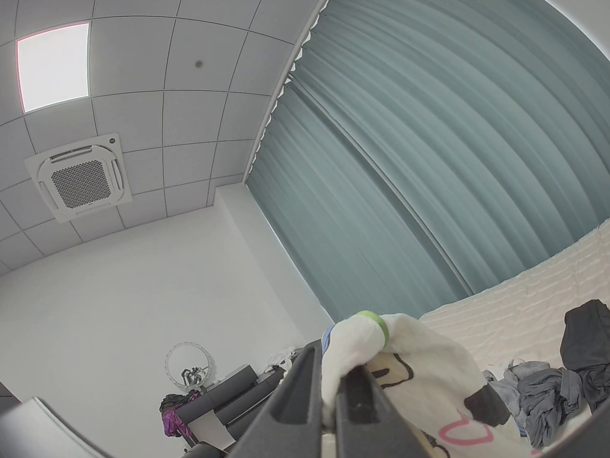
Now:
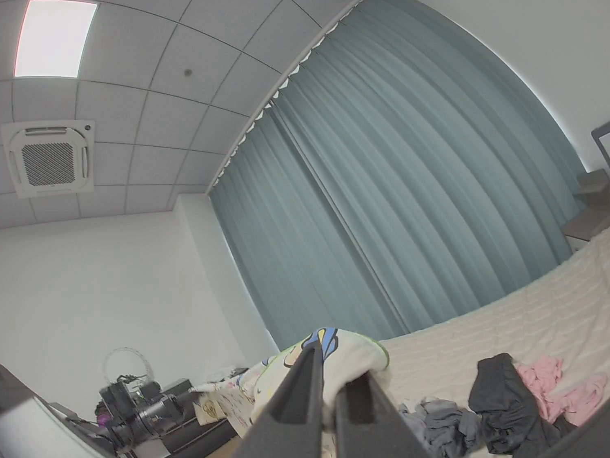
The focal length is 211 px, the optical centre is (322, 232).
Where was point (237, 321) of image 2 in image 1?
[292, 302]
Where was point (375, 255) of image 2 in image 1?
[429, 214]
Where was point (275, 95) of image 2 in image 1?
[292, 68]
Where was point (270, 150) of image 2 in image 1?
[300, 125]
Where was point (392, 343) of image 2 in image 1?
[458, 307]
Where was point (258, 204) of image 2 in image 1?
[296, 182]
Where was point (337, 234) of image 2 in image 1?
[384, 197]
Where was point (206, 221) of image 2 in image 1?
[248, 209]
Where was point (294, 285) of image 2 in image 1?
[346, 258]
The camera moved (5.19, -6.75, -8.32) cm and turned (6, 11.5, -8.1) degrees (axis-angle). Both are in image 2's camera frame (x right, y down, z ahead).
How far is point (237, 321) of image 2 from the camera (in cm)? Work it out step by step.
Same point in image 1: (292, 302)
Lens distortion: too large to triangulate
Estimated depth ~ 228.3 cm
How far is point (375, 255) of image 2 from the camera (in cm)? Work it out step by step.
Same point in image 1: (429, 214)
Lens distortion: too large to triangulate
Estimated depth ~ 160.2 cm
